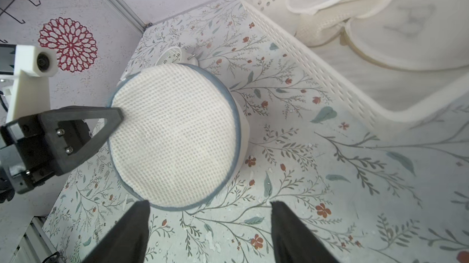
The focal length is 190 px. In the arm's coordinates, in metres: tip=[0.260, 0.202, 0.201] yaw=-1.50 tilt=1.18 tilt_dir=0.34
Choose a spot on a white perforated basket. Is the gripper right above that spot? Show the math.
White perforated basket: at (396, 93)
Going straight down, the gripper lands at: (296, 238)
Offset right in the picture ≈ 0.153 m
Offset up in the picture ≈ 0.135 m
Picture right, in the arm's axes = (cos(yaw), sin(yaw)) = (cos(-1.50), sin(-1.50)) = (0.071, -0.997)
Picture up, in the arm's axes = (-sin(yaw), cos(yaw)) = (0.997, 0.071)
Move = offset right * picture right + offset up * picture up = 0.153 * (0.071, -0.997) + 0.135 * (0.997, 0.071) = (0.145, -0.143) m
Target = tip + move = (0.260, 0.202) + (0.145, -0.143) = (0.405, 0.059) m
Length of the move = sqrt(0.145^2 + (-0.143)^2) = 0.204 m
Lined up (within 0.02 m)? 0.204 >= 0.02, so no
